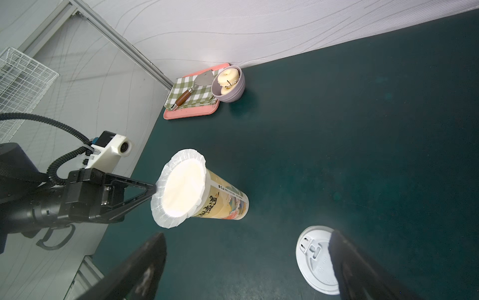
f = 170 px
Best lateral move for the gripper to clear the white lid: right.
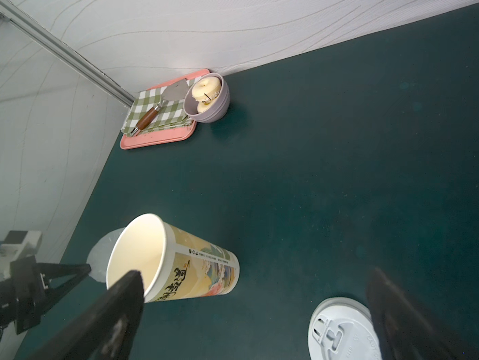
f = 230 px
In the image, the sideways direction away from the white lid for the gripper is left.
